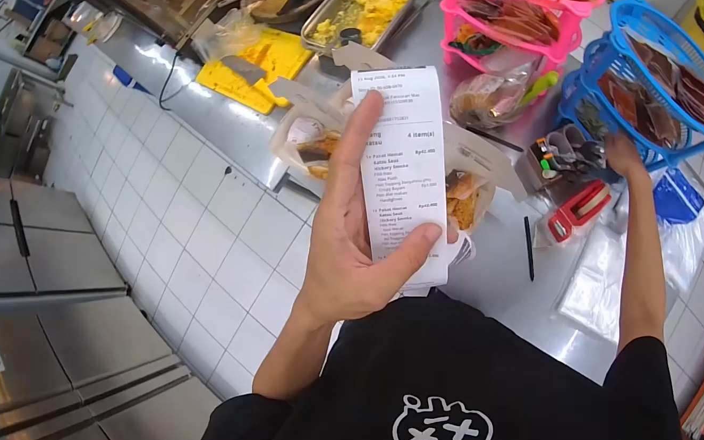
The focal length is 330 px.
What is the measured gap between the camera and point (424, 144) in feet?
0.672

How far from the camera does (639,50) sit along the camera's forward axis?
12.51 inches

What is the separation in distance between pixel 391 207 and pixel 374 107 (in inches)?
2.76

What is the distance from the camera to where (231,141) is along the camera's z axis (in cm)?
87.3

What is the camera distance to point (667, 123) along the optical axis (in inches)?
15.41

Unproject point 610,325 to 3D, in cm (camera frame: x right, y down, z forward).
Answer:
(57.9, 23.0, 53.3)

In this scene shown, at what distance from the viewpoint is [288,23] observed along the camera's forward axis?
0.814 meters

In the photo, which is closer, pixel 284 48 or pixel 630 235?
pixel 630 235

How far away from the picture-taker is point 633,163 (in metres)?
0.395

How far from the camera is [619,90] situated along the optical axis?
430 millimetres

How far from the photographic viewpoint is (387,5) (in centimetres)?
70.0

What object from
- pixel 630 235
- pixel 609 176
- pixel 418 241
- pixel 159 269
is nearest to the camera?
pixel 418 241

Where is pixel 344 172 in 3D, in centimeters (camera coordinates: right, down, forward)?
(-0.5, -2.9, 20.0)

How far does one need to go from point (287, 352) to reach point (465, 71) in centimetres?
74.4

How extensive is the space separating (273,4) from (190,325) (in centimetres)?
180.0

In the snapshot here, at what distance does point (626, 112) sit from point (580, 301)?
1.334 ft

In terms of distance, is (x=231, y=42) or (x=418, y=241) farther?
(x=231, y=42)

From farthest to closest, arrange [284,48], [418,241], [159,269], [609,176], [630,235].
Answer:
[159,269] → [284,48] → [609,176] → [630,235] → [418,241]

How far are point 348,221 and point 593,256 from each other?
0.644 m

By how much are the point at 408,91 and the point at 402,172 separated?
54 millimetres

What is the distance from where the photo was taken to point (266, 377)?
34.9 centimetres

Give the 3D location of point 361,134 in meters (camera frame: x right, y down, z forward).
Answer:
(0.006, -0.053, 0.196)
